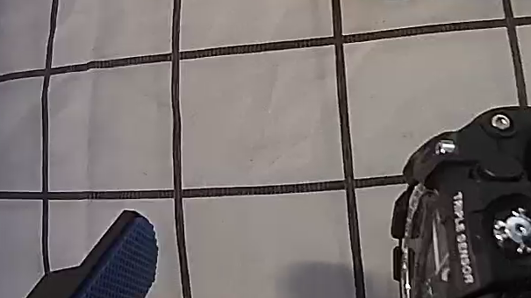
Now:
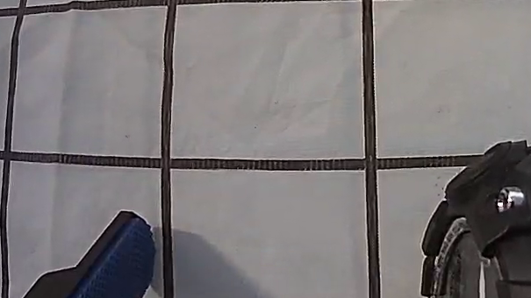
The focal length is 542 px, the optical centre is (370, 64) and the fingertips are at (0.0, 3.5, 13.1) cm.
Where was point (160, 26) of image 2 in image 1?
[166, 78]
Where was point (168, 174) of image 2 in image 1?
[180, 203]
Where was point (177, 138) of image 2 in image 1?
[187, 172]
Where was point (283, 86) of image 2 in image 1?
[272, 123]
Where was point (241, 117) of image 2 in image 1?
[239, 152]
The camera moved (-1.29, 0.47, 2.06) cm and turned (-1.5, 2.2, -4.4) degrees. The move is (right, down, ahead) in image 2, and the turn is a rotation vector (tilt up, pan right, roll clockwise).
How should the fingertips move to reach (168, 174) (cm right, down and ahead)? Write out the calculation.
Match in image 1: (180, 203)
Lens distortion: too large to triangulate
Estimated depth ≈ 11.3 cm
Right of the camera ≈ -4.5 cm
Down from the camera ≈ 2.5 cm
Offset = (right, down, depth) - fingertips = (-4.5, 2.5, 11.3) - (0.0, 3.5, 13.1) = (-4.5, -1.0, -1.8) cm
Would closing now pinch that exact spot? maybe
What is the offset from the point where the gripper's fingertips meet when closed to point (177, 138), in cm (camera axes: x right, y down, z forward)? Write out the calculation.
Match in image 1: (187, 172)
Lens distortion: too large to triangulate
Estimated depth ≈ 11.5 cm
Right of the camera ≈ -4.3 cm
Down from the camera ≈ 1.7 cm
Offset = (right, down, depth) - fingertips = (-4.3, 1.7, 11.5) - (0.0, 3.5, 13.1) = (-4.3, -1.8, -1.6) cm
Would closing now pinch that exact spot? no
